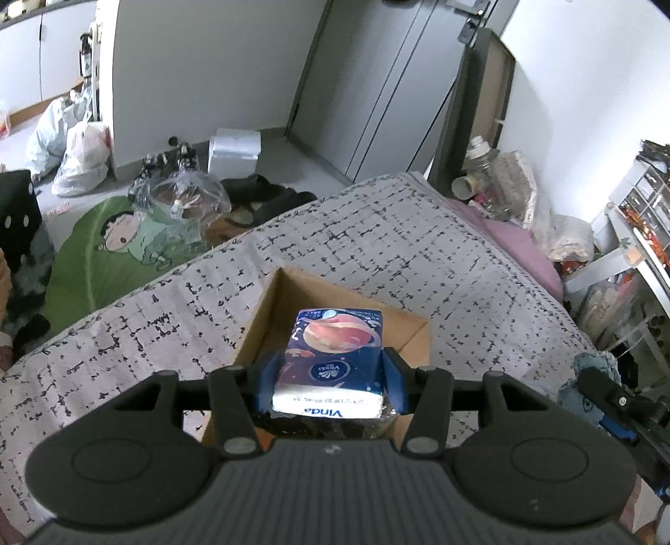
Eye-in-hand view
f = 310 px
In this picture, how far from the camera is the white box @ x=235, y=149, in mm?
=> 1097 millimeters
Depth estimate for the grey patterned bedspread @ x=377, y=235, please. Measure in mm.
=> 483 millimeters
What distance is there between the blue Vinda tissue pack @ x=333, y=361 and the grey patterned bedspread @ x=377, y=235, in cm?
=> 37.5 centimeters
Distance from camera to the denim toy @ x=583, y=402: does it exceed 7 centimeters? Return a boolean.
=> true
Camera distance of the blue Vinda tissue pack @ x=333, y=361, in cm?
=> 13.0 centimeters
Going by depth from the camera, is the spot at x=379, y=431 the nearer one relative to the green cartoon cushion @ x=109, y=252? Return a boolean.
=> true
